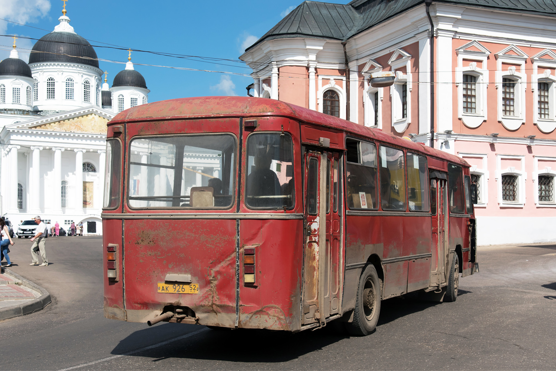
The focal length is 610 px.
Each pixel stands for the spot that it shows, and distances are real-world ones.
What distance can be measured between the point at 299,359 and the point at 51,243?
125 feet

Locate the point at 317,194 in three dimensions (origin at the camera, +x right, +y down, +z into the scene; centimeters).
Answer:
(47, 11, 729)

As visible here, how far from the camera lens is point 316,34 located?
37594mm

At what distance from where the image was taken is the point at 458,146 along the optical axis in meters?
30.8

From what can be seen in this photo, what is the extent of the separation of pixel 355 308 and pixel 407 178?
293 cm

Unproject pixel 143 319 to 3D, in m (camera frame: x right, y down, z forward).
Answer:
(-1.52, 1.52, 6.93)

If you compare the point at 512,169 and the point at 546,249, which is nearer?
the point at 546,249

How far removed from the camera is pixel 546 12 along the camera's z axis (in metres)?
32.1

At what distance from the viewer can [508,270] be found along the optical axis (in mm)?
19625

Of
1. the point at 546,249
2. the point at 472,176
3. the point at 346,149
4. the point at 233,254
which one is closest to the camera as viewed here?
the point at 233,254

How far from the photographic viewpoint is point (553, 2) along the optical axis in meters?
34.9

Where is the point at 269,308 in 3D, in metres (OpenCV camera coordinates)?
(-0.09, 1.32, 6.53)

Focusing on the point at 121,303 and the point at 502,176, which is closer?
the point at 121,303

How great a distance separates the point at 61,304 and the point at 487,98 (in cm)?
2512

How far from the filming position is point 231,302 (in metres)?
6.62

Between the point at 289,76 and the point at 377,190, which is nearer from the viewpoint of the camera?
the point at 377,190

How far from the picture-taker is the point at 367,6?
40656mm

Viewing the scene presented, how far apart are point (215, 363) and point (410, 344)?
264cm

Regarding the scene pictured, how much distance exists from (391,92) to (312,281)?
92.1ft

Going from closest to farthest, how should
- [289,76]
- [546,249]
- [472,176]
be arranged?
[546,249] < [472,176] < [289,76]

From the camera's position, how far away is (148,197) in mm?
7125

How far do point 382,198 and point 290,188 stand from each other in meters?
2.86

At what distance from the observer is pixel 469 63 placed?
31031 millimetres
